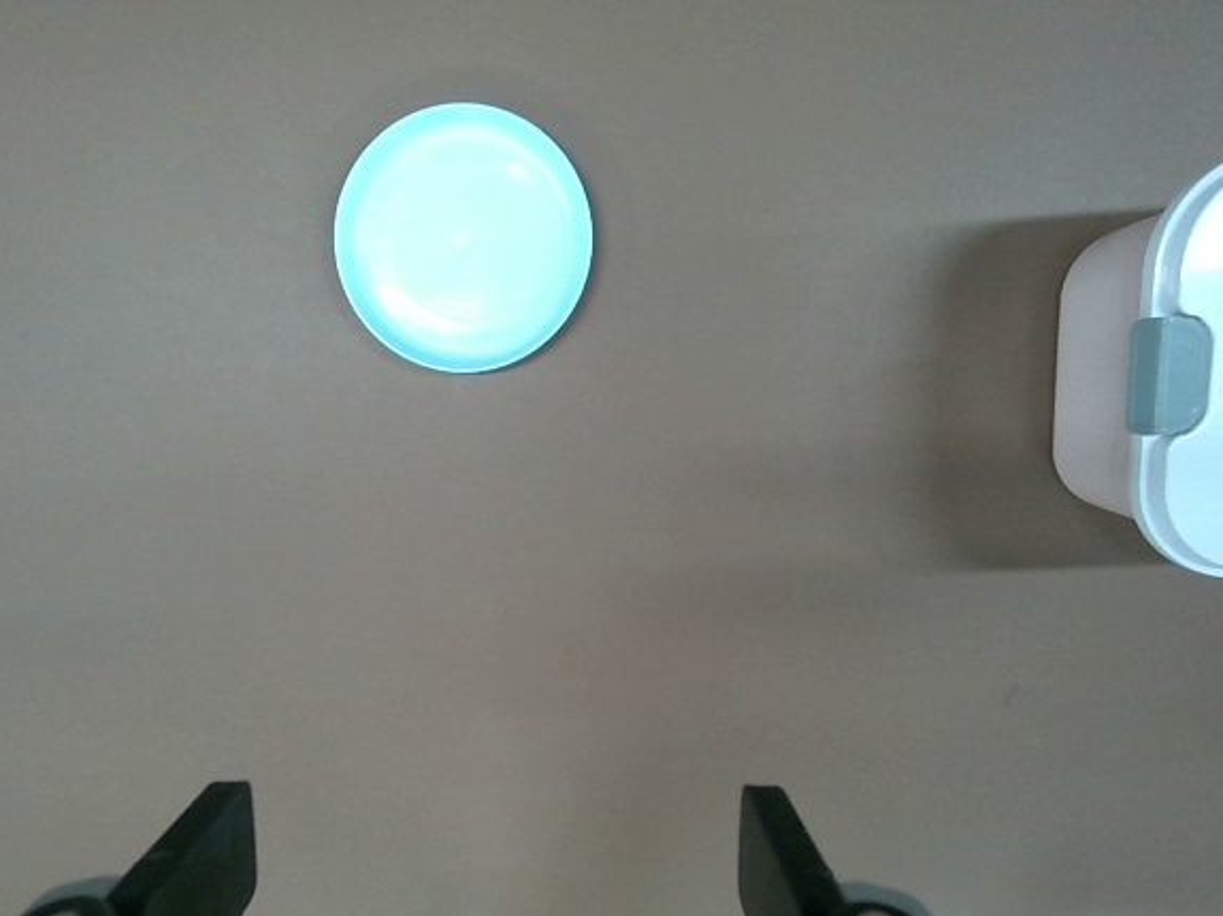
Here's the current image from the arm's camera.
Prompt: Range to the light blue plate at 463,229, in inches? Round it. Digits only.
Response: 24

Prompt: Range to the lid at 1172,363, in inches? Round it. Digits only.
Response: 18

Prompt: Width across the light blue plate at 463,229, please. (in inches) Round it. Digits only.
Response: 7

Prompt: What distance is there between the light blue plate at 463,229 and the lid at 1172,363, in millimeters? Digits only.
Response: 449

